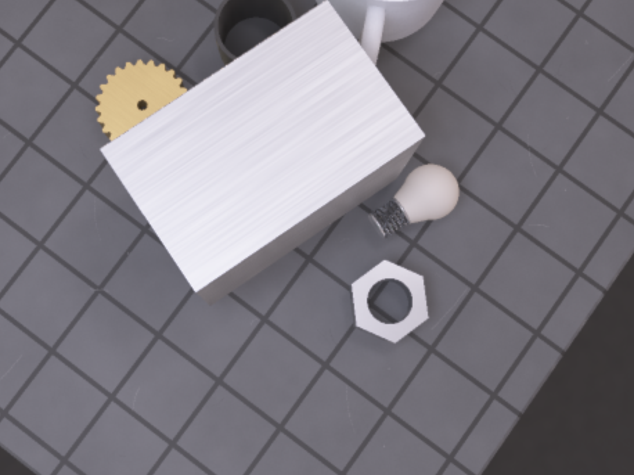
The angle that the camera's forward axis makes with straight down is 7°.
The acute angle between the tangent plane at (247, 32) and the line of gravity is 90°.
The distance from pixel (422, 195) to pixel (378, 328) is 7 centimetres.
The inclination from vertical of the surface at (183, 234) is 90°.
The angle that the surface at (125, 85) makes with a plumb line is 90°.
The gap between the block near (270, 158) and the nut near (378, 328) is 3 centimetres.
